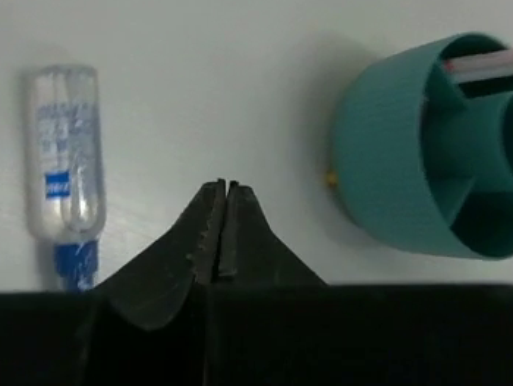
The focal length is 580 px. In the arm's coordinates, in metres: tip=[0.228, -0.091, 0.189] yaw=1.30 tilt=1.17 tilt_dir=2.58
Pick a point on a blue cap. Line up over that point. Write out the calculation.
Blue cap: pixel (76, 263)
Spot straight below the gripper: (45, 222)
Offset right in the picture ≈ 0.015 m
Offset up in the picture ≈ -0.020 m
Picture right, in the arm's axes = (cos(yaw), sin(yaw)) = (cos(1.30), sin(1.30)) = (0.267, 0.964)
Picture up, in the arm's axes = (-sin(yaw), cos(yaw)) = (-0.964, 0.267)
Move = offset right × picture right + offset up × picture up = 0.015 × (0.267, 0.964) + (-0.020) × (-0.964, 0.267) = (0.023, 0.009) m
Target = tip + move = (0.228, -0.091) + (0.023, 0.009) = (0.251, -0.082) m
Distance to move = √(0.023² + 0.009²) = 0.025 m
Lined up to begin with (within 0.02 m)? 0.025 ≥ 0.02, so no
